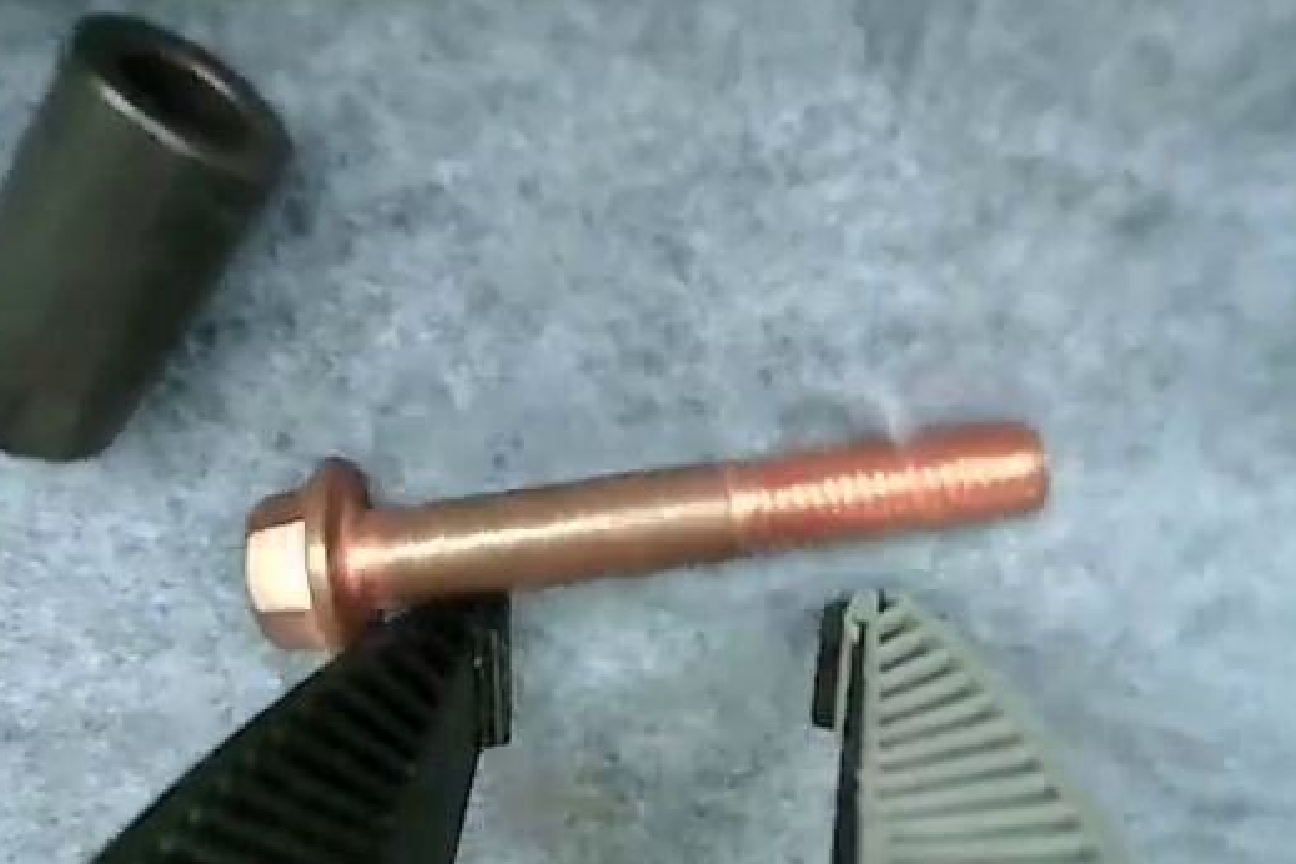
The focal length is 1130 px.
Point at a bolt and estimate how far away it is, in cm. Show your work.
Location: (640, 533)
Endpoints: (245, 574), (1006, 422)
Apparent span = √((1006 - 245)² + (574 - 422)²) = 776 px
Actual span ≈ 8.3 cm
Depth = focal length × actual span / apparent span = 1130 × 8.3 / 776 = 12.1 cm
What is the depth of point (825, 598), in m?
0.132
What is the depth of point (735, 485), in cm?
12.1
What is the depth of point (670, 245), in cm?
11.2
